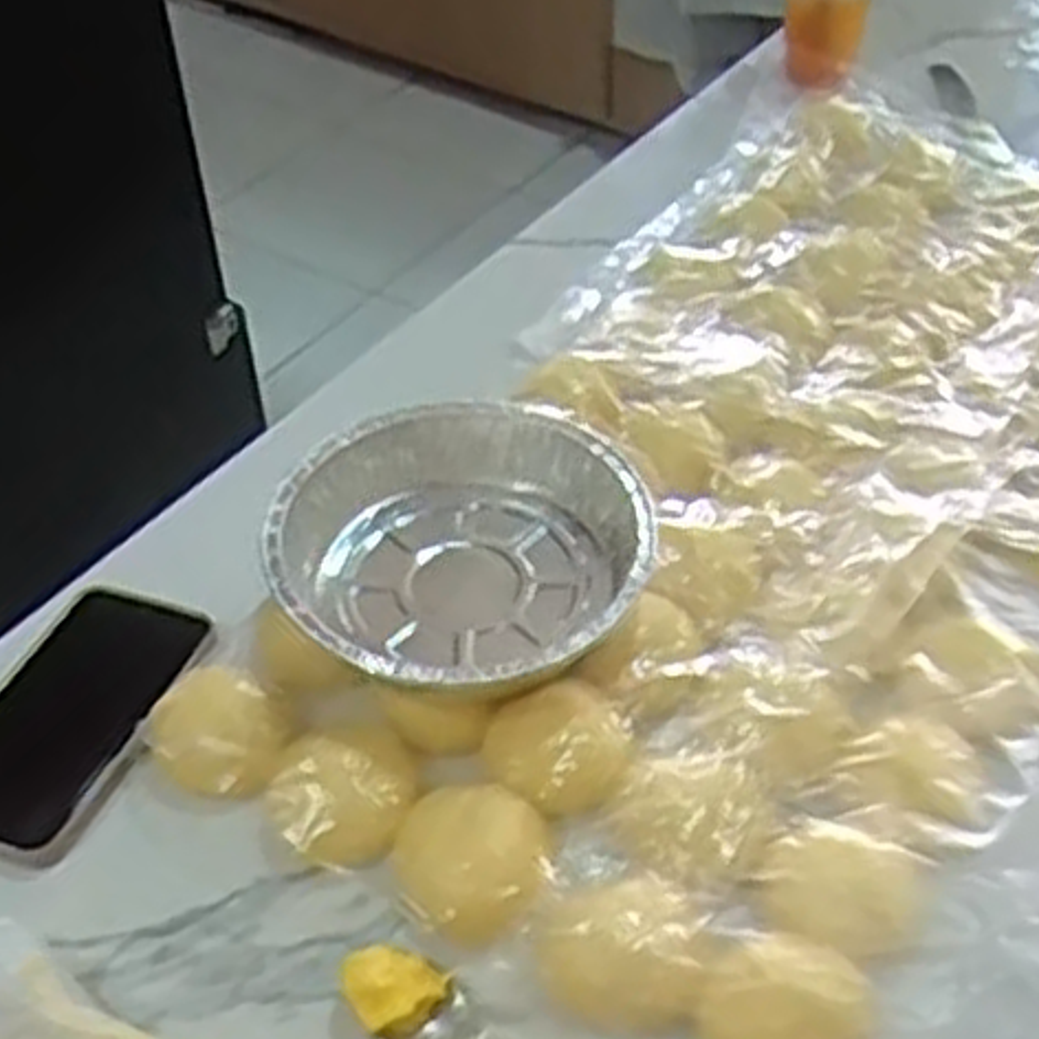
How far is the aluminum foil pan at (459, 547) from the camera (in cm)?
66.5
